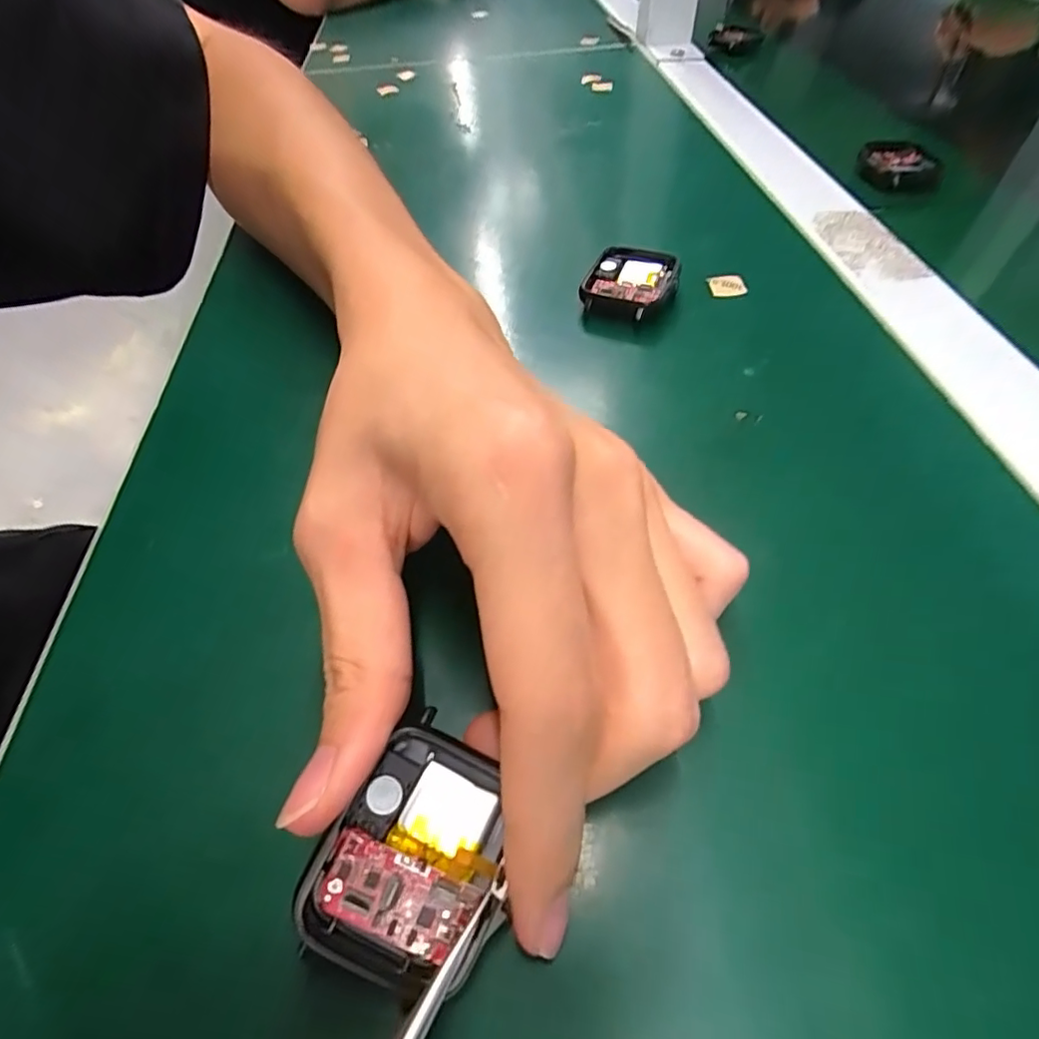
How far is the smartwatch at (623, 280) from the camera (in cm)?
24.6
